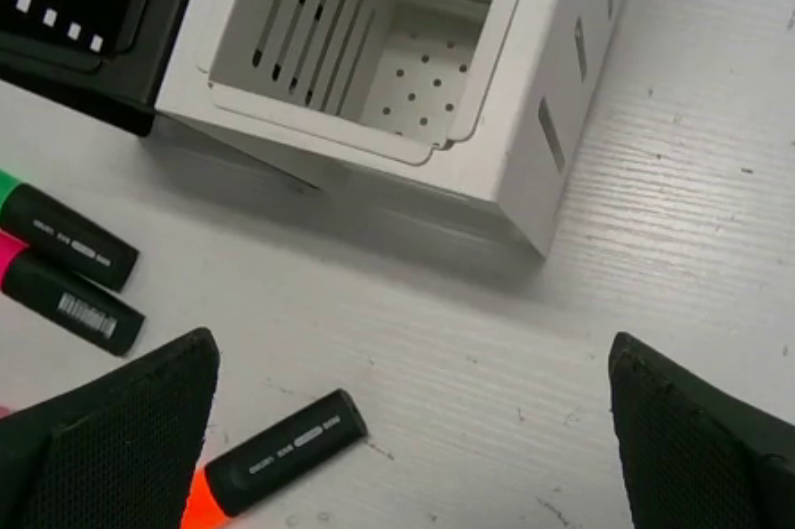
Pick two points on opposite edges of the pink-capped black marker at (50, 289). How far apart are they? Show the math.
True size ≈ 2.5 cm
Edge pixels: (36, 313), (62, 270)
Size in the image = √((62 − 36)² + (313 − 270)²) = 50 px
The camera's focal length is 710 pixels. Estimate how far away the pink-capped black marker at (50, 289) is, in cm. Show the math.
Distance from the camera = focal length × true size / size in the image = 710 × 2.5 / 50 = 35.5 cm
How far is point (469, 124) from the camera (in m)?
0.18
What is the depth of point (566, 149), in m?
0.26
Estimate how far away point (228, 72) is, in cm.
20.6
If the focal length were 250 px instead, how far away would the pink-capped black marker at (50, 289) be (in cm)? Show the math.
Distance from the camera = focal length × true size / size in the image = 250 × 2.5 / 50 = 12.5 cm
